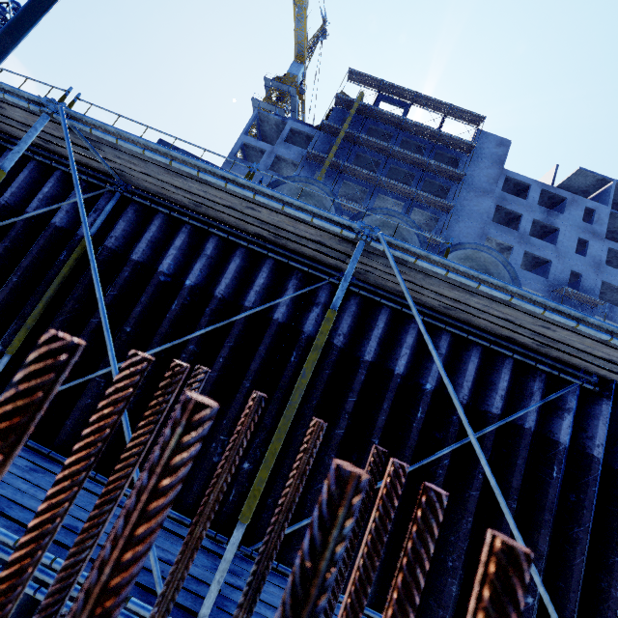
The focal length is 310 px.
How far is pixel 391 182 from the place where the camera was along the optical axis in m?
31.6

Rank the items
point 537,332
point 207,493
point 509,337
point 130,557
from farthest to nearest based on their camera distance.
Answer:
point 509,337 → point 537,332 → point 207,493 → point 130,557

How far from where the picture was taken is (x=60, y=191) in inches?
209

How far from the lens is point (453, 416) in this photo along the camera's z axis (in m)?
4.47

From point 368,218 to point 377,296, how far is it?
200cm

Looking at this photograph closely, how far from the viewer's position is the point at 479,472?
4.29m

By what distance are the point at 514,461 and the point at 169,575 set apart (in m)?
5.17

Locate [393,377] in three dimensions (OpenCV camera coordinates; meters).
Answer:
(1.25, 1.01, 4.59)

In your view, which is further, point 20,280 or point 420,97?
point 420,97

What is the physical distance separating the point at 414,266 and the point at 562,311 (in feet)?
5.11

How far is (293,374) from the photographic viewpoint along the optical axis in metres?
4.57

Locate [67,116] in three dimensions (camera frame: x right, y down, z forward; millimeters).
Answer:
(-2975, -2370, 3801)

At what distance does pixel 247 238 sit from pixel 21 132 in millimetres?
3918

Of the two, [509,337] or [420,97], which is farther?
[420,97]

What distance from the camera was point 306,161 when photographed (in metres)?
33.6

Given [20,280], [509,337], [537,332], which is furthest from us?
[20,280]

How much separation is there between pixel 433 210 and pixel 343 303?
105ft

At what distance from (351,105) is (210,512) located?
136 ft

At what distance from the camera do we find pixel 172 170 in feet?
13.2

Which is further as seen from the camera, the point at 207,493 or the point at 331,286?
the point at 331,286

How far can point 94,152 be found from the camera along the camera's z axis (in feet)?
14.4

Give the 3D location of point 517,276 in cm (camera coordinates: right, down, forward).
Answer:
(379, -59, 562)

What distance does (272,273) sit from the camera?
5.01 meters
